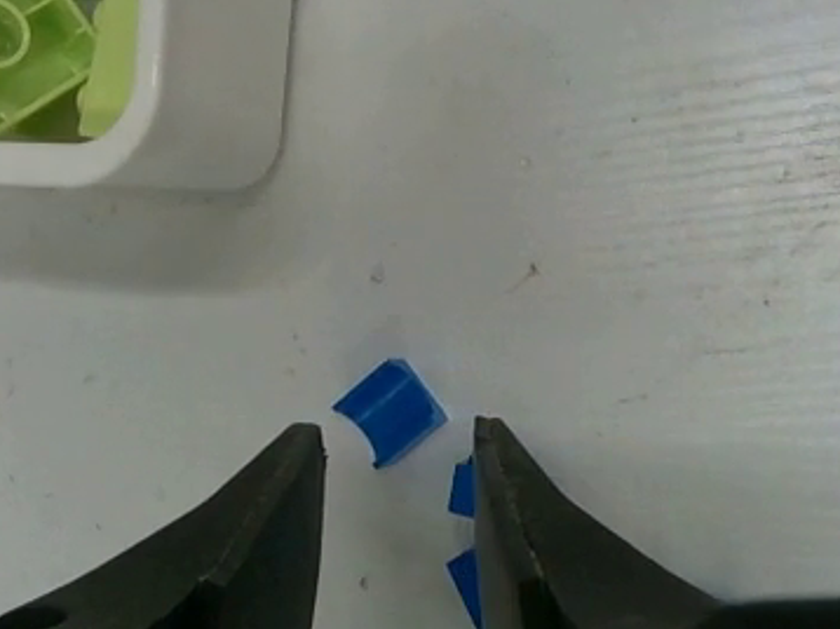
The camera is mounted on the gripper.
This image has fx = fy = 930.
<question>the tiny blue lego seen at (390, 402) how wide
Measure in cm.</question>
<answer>1.5 cm</answer>
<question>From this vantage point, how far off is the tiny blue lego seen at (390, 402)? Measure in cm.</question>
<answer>18.4 cm</answer>
